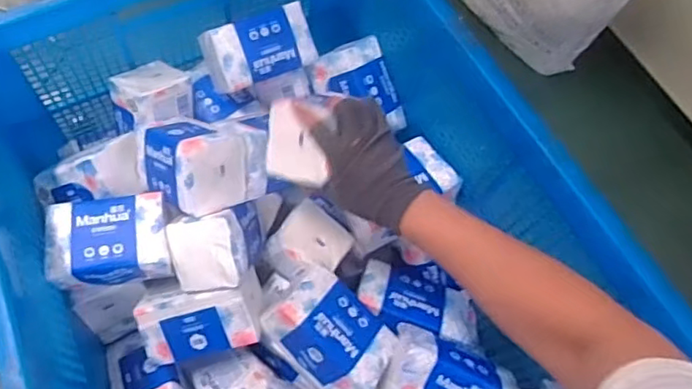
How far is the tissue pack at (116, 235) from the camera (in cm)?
70.1
